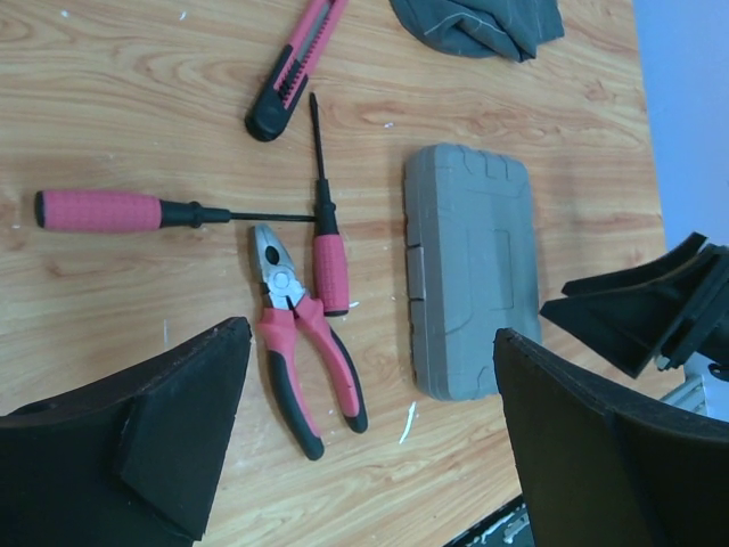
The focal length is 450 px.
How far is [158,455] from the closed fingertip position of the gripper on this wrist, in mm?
76

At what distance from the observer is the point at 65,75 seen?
0.774 feet

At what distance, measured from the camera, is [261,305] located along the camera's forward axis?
11.45 inches

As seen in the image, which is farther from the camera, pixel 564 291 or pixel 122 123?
pixel 564 291

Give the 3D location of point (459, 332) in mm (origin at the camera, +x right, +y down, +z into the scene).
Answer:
(65, 40, 329)

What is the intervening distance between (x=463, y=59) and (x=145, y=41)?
28.8cm

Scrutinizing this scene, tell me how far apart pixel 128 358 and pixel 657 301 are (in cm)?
33.6

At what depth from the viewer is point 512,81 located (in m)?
0.474

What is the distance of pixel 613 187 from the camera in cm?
59.0

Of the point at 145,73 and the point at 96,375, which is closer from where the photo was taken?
the point at 96,375

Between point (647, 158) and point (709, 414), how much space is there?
42.7 cm

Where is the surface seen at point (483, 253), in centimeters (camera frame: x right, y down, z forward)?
(8.8, -1.9, 35.1)

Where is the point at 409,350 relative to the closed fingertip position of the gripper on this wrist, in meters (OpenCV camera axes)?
(0.031, 0.041, 0.212)

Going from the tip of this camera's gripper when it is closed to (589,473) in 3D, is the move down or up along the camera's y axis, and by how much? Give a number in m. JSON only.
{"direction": "down", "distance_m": 0.018}

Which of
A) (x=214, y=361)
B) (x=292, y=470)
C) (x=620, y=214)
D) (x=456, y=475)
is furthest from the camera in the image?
(x=620, y=214)

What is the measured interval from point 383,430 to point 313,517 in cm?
7.8

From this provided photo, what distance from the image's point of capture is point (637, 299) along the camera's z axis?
30.8cm

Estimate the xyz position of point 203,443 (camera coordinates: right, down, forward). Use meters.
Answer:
(-0.042, 0.042, 0.111)

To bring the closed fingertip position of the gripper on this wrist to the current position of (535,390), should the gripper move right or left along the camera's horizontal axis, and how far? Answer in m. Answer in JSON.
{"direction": "right", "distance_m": 0.041}

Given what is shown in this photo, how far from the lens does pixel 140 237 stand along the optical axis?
25.2 centimetres

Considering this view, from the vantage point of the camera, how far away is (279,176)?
0.306 m

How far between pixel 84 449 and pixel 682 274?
330 millimetres

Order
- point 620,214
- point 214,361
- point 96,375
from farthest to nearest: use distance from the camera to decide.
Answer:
point 620,214
point 96,375
point 214,361

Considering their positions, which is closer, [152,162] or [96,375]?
[96,375]

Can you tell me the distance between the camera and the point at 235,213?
0.922 ft

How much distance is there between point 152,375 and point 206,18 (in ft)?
0.898

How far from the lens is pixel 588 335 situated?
0.329 metres
